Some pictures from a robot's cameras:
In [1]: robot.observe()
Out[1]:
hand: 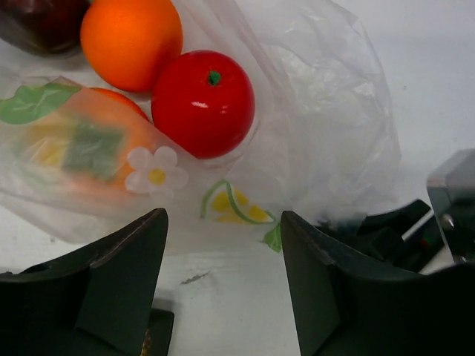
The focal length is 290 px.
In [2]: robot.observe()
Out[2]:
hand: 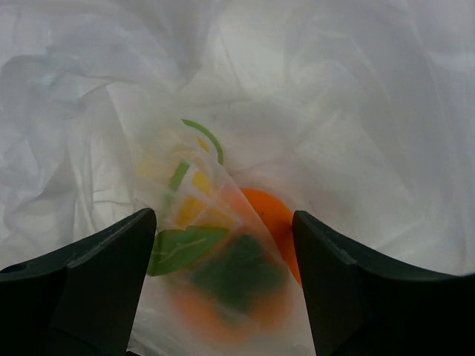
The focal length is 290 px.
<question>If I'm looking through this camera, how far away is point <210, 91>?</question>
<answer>191 millimetres.</answer>
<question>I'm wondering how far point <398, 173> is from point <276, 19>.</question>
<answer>128 millimetres.</answer>
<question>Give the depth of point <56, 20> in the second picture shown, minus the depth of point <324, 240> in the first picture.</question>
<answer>100 millimetres.</answer>
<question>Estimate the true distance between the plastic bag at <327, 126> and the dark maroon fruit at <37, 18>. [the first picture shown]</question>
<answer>243 millimetres.</answer>
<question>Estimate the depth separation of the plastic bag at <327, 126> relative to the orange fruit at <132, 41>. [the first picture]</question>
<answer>99 millimetres.</answer>
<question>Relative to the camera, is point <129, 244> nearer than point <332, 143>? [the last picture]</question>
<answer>Yes.</answer>
